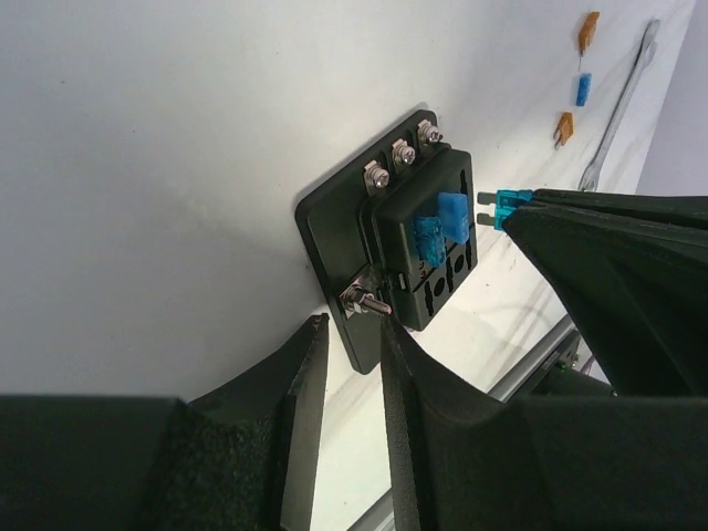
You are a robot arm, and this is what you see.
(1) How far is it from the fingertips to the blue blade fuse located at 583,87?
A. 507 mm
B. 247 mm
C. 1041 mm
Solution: B.
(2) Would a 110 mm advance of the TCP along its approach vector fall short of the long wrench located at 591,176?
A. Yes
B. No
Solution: A.
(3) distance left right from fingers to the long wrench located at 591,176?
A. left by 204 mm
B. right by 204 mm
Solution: B.
